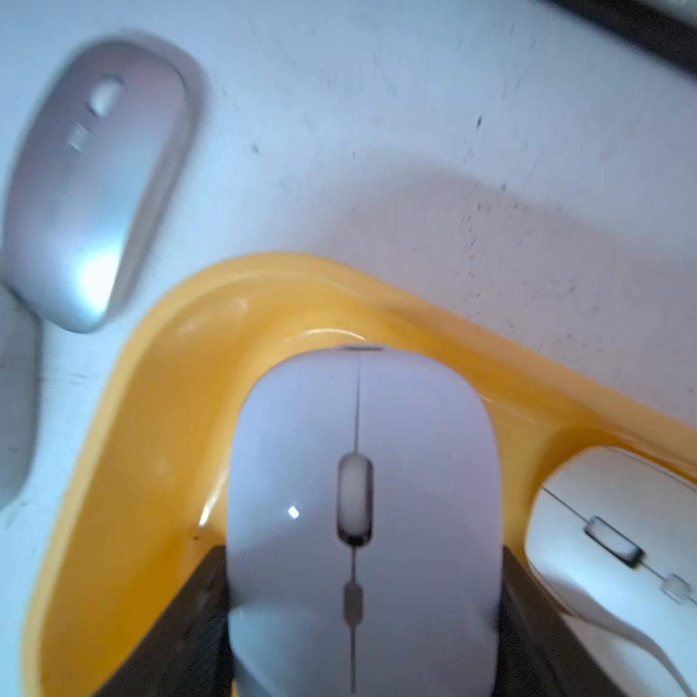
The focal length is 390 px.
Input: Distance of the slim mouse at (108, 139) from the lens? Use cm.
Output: Approximately 14.9 cm.
